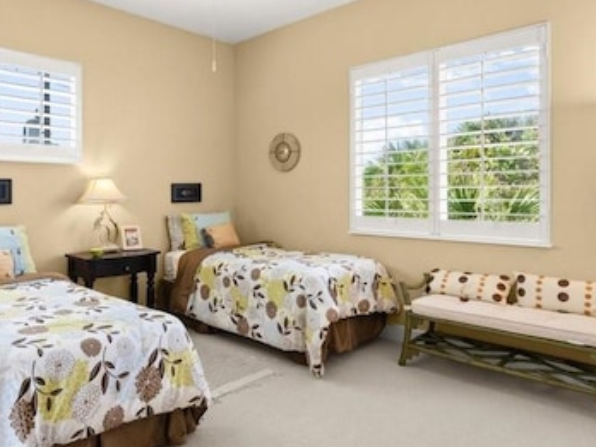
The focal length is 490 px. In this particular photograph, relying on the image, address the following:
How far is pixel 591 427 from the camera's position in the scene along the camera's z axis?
309 centimetres

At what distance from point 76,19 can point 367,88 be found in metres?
2.79

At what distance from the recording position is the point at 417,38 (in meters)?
4.34

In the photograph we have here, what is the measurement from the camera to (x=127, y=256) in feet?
13.7

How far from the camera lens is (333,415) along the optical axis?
3.02 meters

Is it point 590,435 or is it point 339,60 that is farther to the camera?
point 339,60

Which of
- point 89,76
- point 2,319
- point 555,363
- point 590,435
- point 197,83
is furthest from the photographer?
point 197,83

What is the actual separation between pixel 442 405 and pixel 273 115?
338cm

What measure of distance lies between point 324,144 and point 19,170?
290 centimetres

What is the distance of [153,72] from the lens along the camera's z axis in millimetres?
4844

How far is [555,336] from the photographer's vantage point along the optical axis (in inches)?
128

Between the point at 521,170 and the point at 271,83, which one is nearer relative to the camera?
the point at 521,170

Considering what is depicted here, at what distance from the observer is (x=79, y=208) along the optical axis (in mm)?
4224

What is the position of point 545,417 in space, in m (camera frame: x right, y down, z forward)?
(1.39, 1.11, 3.20)

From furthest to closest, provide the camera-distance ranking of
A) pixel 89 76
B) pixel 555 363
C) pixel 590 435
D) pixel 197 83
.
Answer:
1. pixel 197 83
2. pixel 89 76
3. pixel 555 363
4. pixel 590 435

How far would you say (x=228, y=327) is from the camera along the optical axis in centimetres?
420

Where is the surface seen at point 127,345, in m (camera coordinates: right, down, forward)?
(-0.81, 0.57, 2.22)

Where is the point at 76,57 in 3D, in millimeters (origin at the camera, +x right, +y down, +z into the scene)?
(-2055, -1539, 4132)

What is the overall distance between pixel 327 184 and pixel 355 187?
0.30 metres

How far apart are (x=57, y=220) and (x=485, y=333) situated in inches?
140

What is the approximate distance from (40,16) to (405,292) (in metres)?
3.86

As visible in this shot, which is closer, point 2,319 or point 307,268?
point 2,319

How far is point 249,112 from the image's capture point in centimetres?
567
